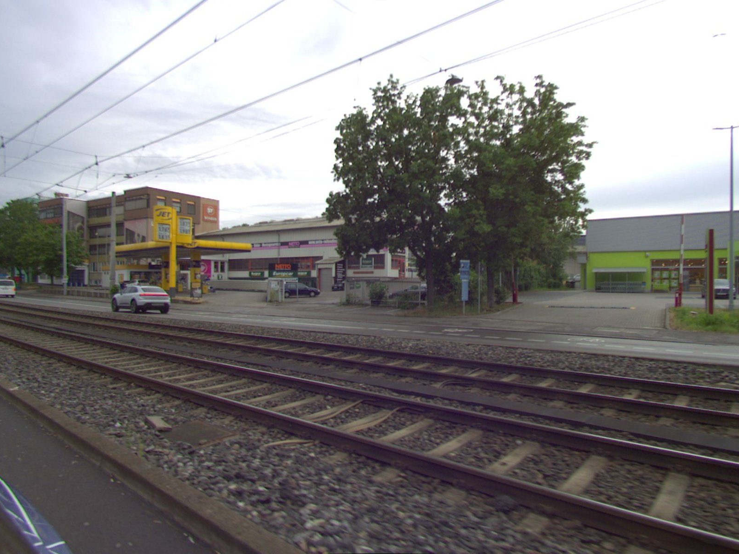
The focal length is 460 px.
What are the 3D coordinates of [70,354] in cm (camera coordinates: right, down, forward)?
(-775, 196, 1223)

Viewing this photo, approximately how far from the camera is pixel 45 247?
62161 millimetres

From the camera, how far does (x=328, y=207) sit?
77.5 feet

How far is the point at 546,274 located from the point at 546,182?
4350 cm

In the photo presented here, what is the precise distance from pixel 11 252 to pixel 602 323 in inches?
3598

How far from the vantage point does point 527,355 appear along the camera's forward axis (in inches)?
366

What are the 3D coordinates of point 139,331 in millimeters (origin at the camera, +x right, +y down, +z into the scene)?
(-8730, 2020, 17842)

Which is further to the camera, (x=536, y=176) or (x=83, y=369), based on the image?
(x=536, y=176)

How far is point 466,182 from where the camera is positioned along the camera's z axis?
22.7 metres

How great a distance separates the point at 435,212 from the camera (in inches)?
837

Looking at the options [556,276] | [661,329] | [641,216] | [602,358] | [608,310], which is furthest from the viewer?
[556,276]

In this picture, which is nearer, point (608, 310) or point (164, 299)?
point (608, 310)

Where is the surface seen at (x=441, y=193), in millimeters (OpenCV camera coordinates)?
(3780, -4252, 23904)

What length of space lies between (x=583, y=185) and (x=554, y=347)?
48.7 feet

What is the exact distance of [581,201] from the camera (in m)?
23.7

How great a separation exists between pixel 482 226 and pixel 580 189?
17.6ft

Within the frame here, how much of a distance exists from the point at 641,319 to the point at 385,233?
43.0 feet

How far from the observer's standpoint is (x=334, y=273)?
209 ft

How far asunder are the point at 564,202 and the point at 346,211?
1050 cm

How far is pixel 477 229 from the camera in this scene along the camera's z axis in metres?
20.4

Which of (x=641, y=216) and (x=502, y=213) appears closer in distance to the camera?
(x=502, y=213)

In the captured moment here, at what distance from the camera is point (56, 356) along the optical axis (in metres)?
10.9

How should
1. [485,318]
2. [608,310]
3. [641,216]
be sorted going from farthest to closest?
[641,216] → [608,310] → [485,318]
